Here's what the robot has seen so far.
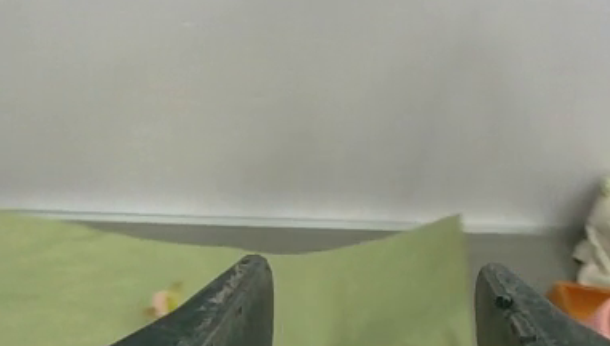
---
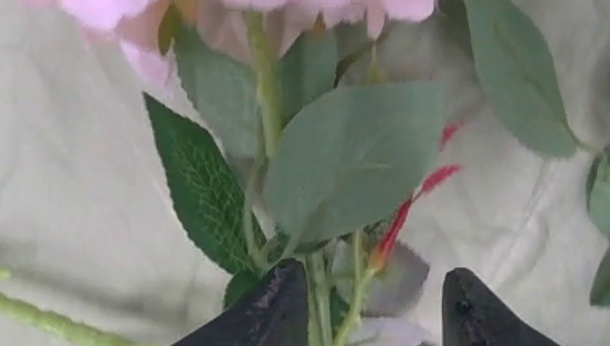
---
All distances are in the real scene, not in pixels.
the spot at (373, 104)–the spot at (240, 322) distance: 52 millimeters
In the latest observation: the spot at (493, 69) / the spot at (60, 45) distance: 107 millimeters
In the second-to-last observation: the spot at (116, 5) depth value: 637 millimeters
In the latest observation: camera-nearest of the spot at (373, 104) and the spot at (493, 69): The spot at (373, 104)
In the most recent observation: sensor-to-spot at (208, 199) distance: 162 millimeters
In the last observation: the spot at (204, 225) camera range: 164 millimeters
